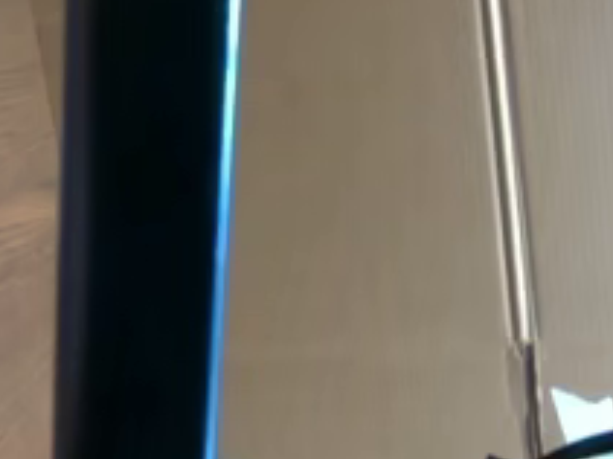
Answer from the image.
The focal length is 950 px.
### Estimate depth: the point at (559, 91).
92.2 centimeters.

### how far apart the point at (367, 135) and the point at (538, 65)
16.1 centimeters.

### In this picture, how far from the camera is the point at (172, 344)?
5.6 centimeters.

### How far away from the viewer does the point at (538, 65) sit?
91.8 centimeters.

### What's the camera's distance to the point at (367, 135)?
94.1 centimeters.

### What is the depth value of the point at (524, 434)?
100.2 centimeters.

